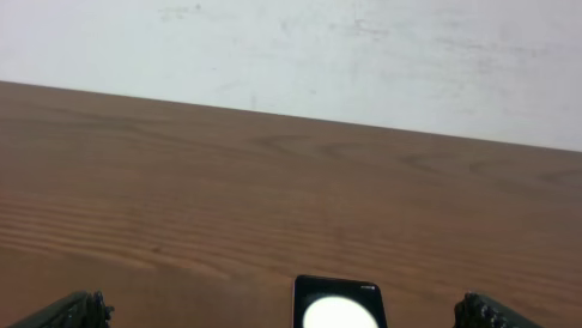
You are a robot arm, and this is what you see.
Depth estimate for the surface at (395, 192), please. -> Estimated at 18 in.
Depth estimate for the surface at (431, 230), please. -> Estimated at 16 in.
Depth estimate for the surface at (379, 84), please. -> Estimated at 23 in.
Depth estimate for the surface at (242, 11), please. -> Estimated at 21 in.
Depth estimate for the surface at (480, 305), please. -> Estimated at 4 in.
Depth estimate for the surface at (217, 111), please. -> Estimated at 23 in.
